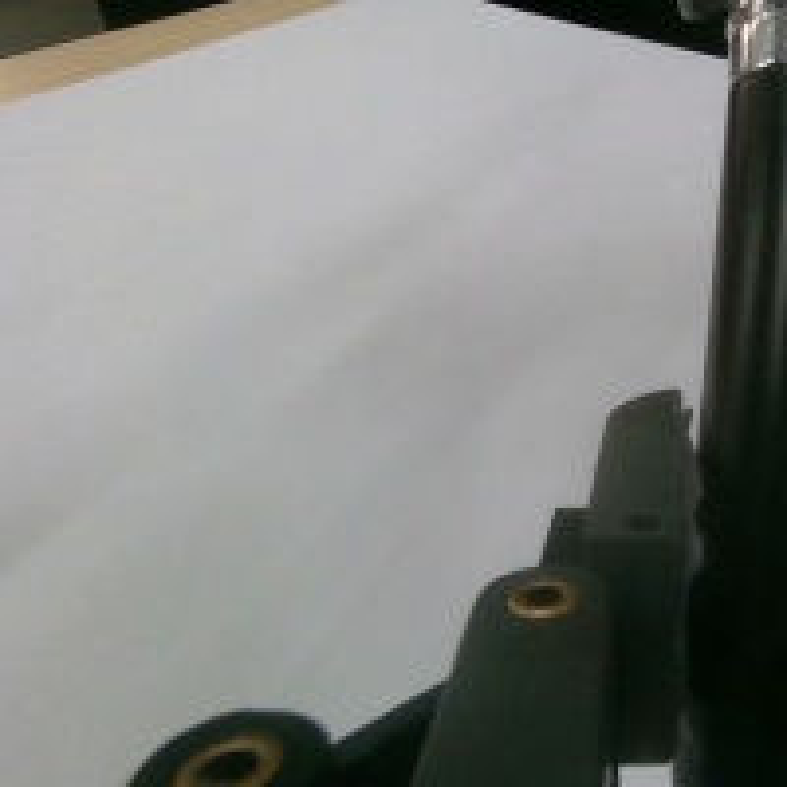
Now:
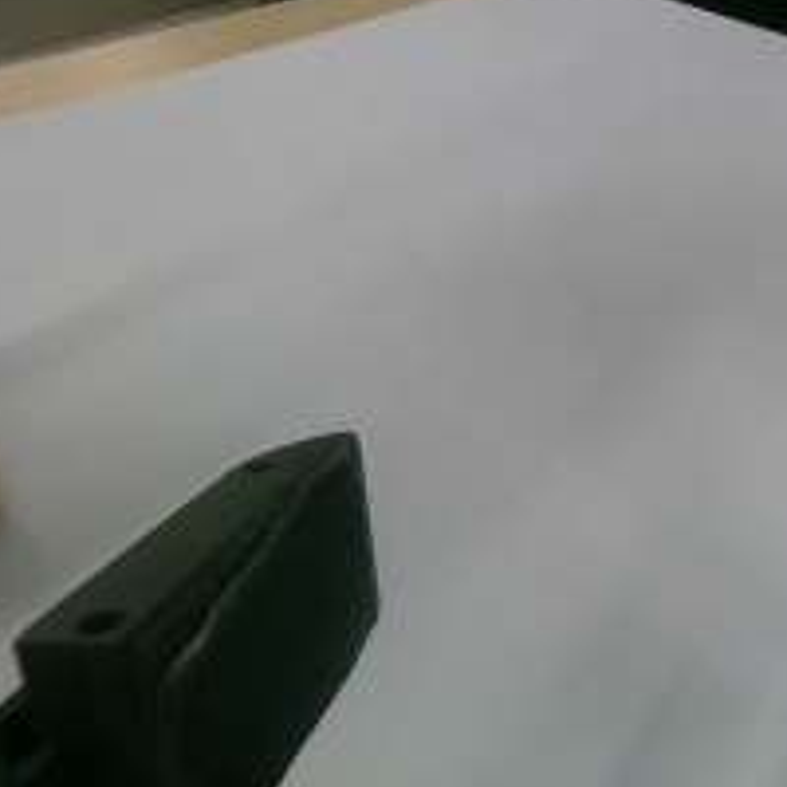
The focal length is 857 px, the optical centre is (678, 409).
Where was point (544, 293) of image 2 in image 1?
[399, 323]
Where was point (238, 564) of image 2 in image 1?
on the gripper
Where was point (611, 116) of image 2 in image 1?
[467, 131]
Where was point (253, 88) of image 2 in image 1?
[60, 127]
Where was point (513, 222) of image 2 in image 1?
[362, 250]
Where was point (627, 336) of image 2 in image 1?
[493, 362]
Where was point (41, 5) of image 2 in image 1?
out of view
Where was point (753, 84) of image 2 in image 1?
[616, 90]
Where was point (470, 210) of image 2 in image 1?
[313, 241]
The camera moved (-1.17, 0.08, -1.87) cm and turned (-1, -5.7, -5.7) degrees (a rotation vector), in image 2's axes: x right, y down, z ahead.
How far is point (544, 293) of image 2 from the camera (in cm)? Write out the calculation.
Same point in image 1: (399, 323)
Lens distortion: small
With the camera's turn undone = (399, 323) rotated by (1, 5.7, 5.7) degrees = (500, 288)
Parallax in x = 500 - 544 = -44 px
Pixels from centre = 500 - 678 = -178 px
Depth = (focal length × move right - pixels from centre × move ahead) / parallax = (857 × (-1.17) - (-178) × (-1.87)) / (-44) = (-1002.69 - 332.86) / (-44) = -1335.55 / (-44) = 30.4 cm
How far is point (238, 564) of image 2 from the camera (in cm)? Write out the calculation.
Same point in image 1: it moves with the camera, so can't triangulate
Depth by eye ≈ 6.8 cm
